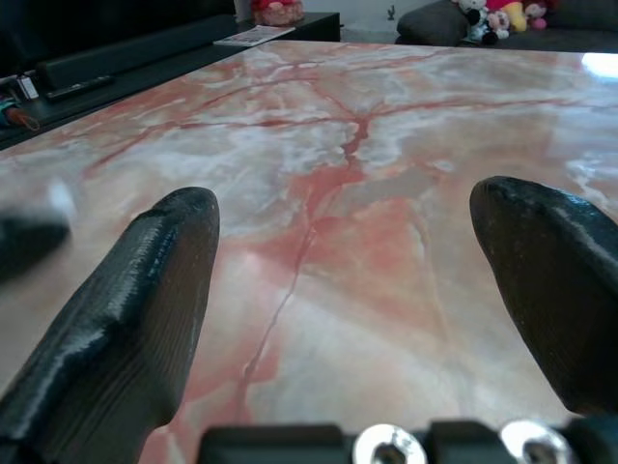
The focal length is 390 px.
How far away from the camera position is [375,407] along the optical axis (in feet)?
0.512

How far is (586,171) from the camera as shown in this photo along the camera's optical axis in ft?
0.930

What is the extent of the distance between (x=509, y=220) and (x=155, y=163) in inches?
13.94

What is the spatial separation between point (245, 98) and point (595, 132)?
38.1 cm

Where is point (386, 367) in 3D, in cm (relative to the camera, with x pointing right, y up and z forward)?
(3.4, -6.0, 17.1)

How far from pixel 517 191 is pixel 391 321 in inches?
4.81

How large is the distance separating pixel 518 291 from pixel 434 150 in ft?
0.908

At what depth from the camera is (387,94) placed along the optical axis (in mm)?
441

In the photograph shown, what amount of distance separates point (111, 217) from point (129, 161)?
106mm

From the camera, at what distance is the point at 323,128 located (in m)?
0.409

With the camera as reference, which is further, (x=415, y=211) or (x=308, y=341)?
(x=415, y=211)

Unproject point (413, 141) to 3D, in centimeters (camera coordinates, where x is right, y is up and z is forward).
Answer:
(9.7, 8.1, 35.8)

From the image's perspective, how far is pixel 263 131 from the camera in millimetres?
413

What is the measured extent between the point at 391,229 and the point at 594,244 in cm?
19.1

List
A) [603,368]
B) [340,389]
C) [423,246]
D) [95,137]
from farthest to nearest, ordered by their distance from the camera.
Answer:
[95,137] → [423,246] → [340,389] → [603,368]

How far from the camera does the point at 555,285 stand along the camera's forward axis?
0.230ft

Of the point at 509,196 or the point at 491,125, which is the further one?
the point at 491,125

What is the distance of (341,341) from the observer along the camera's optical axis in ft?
0.609

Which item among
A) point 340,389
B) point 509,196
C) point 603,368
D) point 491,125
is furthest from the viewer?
point 491,125

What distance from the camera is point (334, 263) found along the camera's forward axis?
9.19 inches

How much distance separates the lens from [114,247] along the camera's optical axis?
0.221 ft

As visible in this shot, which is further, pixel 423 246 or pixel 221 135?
pixel 221 135

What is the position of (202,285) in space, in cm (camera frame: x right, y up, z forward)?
(-2.4, -1.2, 8.7)
